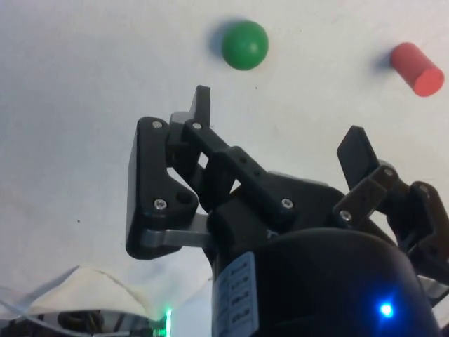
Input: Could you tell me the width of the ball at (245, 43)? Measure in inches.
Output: 1.7 inches
